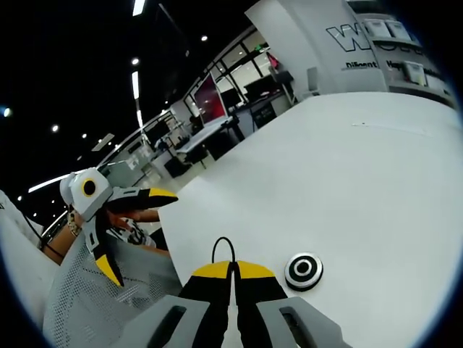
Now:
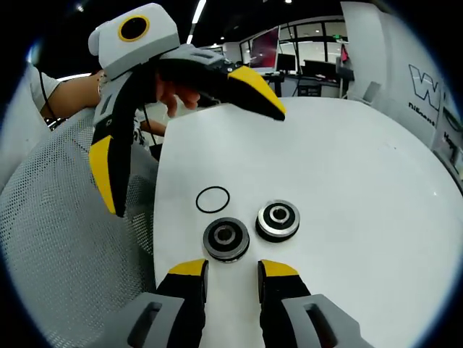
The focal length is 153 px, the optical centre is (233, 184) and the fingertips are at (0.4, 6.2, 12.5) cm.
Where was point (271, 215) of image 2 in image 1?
[296, 271]
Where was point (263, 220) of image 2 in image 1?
[292, 279]
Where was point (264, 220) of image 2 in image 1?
[293, 277]
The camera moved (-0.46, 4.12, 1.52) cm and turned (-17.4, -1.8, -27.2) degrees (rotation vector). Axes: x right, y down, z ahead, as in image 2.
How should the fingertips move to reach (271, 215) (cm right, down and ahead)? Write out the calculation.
Match in image 1: (296, 271)
Lens distortion: too large to triangulate
Estimated depth: about 13.9 cm
Right of the camera: about 3.6 cm
Down from the camera: about 3.0 cm
From the fingertips = (right, down, depth) - fingertips = (3.6, 3.0, 13.9) - (0.4, 6.2, 12.5) = (3.2, -3.2, 1.4) cm
Between the fingers? no
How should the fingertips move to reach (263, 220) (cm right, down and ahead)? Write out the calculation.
Match in image 1: (292, 279)
Lens distortion: too large to triangulate
Estimated depth: about 13.9 cm
Right of the camera = (x - centre x) * depth / focal length = (263 - 233) * 13.9 / 153 = 2.7 cm
Down from the camera = (y - centre y) * depth / focal length = (220 - 184) * 13.9 / 153 = 3.3 cm
From the fingertips = (right, down, depth) - fingertips = (2.7, 3.3, 13.9) - (0.4, 6.2, 12.5) = (2.3, -2.9, 1.4) cm
Between the fingers? no
